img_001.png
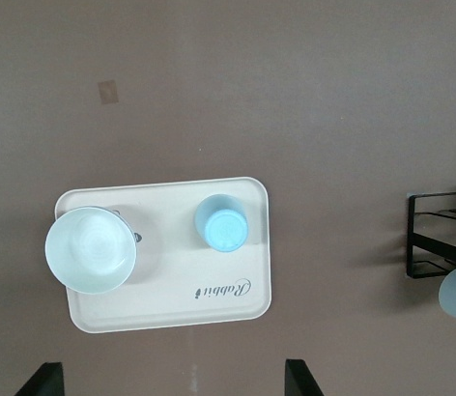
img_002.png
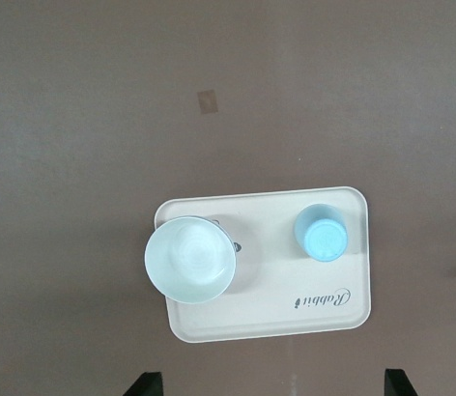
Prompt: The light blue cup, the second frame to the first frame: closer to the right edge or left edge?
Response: left edge

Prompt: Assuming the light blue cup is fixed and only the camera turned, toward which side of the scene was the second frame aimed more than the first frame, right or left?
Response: left

